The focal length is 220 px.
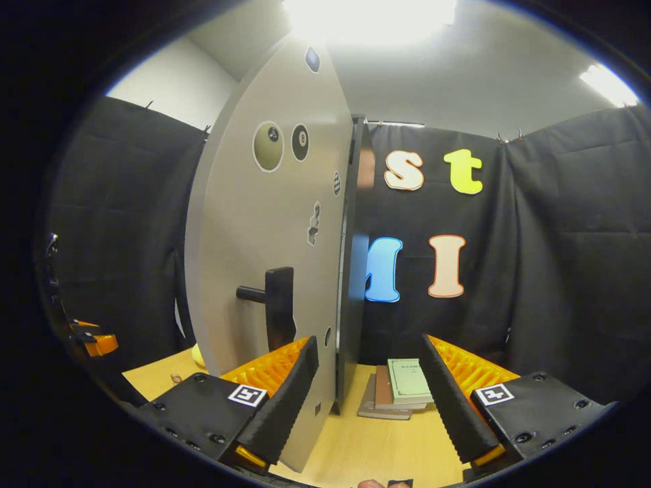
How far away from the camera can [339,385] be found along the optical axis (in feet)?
1.422

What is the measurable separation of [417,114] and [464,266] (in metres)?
0.968

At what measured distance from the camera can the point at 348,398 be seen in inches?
21.79

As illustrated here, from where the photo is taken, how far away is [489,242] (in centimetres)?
74.0

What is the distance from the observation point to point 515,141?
66.4 cm

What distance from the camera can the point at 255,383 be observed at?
3.19 inches

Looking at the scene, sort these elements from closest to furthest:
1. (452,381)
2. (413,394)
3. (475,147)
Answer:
(452,381), (413,394), (475,147)

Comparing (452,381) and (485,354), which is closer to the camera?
(452,381)

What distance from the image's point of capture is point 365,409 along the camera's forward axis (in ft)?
1.571

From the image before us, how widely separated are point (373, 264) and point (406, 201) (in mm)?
336

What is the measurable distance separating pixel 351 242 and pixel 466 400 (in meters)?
0.371

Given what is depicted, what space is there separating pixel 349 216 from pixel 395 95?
1171 mm

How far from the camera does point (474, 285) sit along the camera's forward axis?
75.1 centimetres

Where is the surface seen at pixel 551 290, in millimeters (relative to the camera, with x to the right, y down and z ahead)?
(779, 187, 427)

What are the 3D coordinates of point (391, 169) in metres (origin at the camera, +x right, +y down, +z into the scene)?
(0.281, -0.378, 0.880)

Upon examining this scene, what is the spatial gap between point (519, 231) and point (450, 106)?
949 mm

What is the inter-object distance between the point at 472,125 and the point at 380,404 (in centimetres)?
156.2

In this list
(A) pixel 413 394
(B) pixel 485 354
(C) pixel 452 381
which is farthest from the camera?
(B) pixel 485 354

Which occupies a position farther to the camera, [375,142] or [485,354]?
[375,142]

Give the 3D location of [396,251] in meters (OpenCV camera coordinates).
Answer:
(0.282, 0.035, 0.834)

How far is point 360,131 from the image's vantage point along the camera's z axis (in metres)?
0.409

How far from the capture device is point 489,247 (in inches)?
28.98

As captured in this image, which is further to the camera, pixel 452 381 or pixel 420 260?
pixel 420 260
